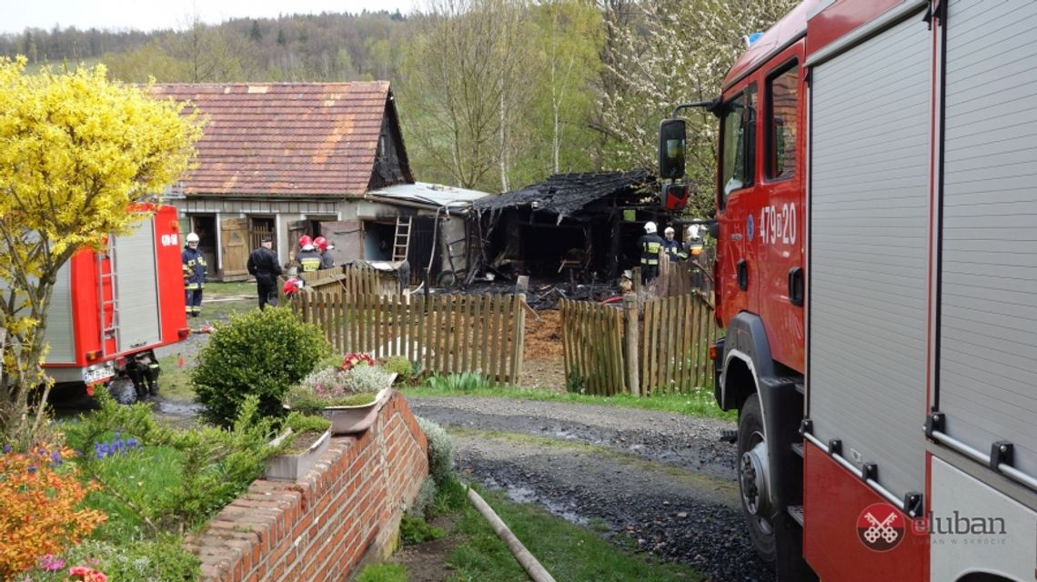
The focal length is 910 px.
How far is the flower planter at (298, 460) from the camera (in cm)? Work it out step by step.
Edges: (264, 475), (330, 441)
True size ≈ 35.7 cm
Size in the image = sqrt((330 - 264)^2 + (475 - 441)^2) = 74 px
Depth = focal length * true size / size in the image = 910 * 35.7 / 74 = 439.0 cm
